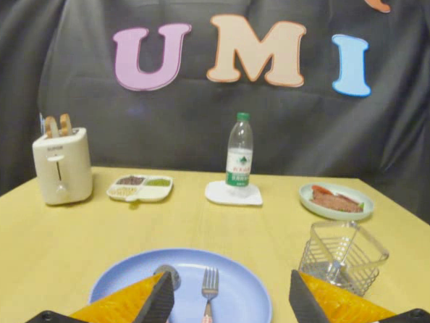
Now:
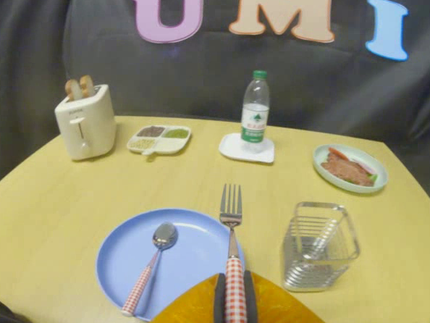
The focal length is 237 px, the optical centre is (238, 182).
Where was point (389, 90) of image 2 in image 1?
[356, 127]
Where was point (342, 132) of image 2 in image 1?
[318, 173]
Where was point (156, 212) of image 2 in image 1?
[150, 254]
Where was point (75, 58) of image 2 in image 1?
[51, 100]
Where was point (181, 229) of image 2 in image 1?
[181, 269]
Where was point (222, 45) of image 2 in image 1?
[199, 93]
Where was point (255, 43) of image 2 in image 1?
[231, 91]
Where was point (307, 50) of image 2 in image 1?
[279, 95]
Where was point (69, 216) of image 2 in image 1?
[48, 260]
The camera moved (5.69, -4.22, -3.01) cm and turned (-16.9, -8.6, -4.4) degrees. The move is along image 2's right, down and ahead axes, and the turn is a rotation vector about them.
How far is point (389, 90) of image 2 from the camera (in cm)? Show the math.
Match in image 1: (356, 127)
Lens distortion: too large to triangulate
Depth by eye: about 67.1 cm
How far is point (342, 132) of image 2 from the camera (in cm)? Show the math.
Match in image 1: (318, 173)
Lens distortion: too large to triangulate
Depth by eye: about 81.5 cm
